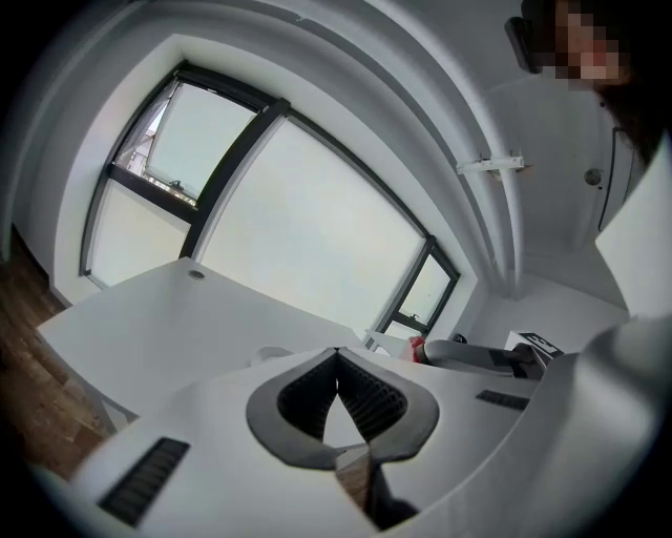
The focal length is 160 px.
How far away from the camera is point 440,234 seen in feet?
4.21

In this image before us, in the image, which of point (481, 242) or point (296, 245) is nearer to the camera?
point (296, 245)

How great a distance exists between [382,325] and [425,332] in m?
0.88

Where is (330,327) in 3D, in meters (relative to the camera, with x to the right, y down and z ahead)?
(-0.032, 0.276, 0.728)

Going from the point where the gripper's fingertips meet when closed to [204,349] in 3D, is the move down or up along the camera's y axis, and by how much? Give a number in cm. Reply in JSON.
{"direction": "down", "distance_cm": 10.6}

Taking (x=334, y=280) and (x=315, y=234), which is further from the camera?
(x=334, y=280)

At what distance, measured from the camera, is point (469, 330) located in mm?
1989

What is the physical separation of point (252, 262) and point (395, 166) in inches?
42.69

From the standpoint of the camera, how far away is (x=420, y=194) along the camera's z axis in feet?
3.17

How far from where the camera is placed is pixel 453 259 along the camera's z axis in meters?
1.55

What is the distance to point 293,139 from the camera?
830mm

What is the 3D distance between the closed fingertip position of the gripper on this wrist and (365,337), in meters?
1.53

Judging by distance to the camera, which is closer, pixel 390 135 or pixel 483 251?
pixel 390 135

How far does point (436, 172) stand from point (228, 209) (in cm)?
139.9

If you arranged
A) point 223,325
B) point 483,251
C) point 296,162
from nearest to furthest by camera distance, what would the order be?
1. point 223,325
2. point 296,162
3. point 483,251

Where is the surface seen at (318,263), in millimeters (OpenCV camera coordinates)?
(-130, -45, 1115)

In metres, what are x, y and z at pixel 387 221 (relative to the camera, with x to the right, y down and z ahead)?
(0.423, -0.402, 1.248)

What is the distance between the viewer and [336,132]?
2.655 feet

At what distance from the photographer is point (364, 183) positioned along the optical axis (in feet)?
3.57

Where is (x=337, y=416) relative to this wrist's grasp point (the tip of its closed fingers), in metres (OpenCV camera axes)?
(-0.007, 0.260, 0.155)

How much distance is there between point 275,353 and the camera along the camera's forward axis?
0.36m

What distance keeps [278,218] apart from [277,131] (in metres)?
0.57

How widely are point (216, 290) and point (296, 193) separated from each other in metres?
0.75

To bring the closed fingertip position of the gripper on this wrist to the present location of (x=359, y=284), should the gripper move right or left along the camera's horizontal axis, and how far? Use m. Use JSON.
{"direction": "right", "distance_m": 0.179}

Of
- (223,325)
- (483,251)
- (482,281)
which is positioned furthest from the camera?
(482,281)

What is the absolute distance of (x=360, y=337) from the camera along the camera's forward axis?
1.47 meters

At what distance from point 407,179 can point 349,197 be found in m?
0.42
